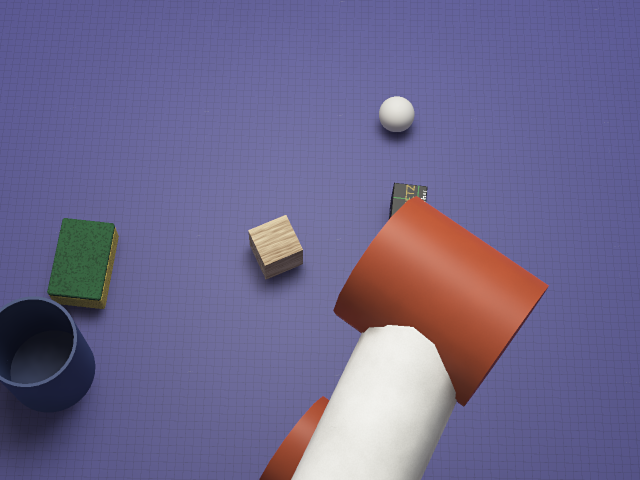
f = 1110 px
<question>camera to the ball located at <396, 114> distance pls
Measure in centimeters. Roughly is fine.</question>
<answer>122 cm</answer>
<question>In this image, is the block located at <276, 247> over 67 cm away from the camera?</question>
<answer>yep</answer>
<question>Estimate how far from the lens the sponge located at <83, 263> is. Measure in centimeters. Roughly is fine.</question>
<answer>115 cm</answer>
